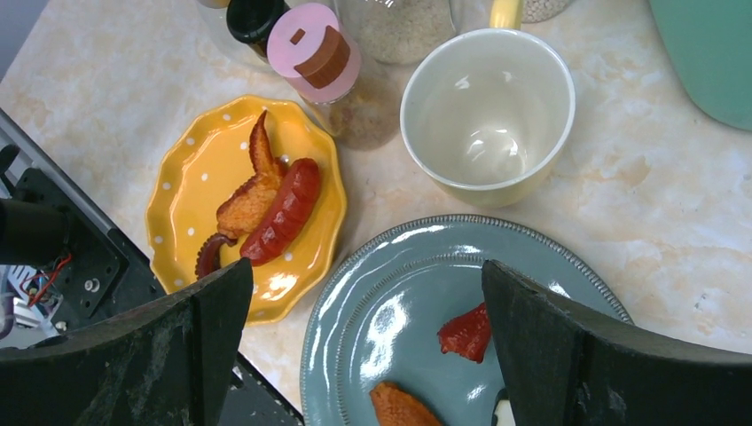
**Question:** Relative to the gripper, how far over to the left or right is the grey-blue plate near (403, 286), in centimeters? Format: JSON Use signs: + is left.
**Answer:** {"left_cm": -2.3}

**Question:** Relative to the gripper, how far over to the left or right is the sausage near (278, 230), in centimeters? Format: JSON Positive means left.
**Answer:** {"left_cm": 6.9}

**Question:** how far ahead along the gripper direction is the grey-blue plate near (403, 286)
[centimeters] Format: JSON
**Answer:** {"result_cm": 5.7}

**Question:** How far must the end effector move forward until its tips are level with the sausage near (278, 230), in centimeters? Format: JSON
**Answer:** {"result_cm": 9.6}

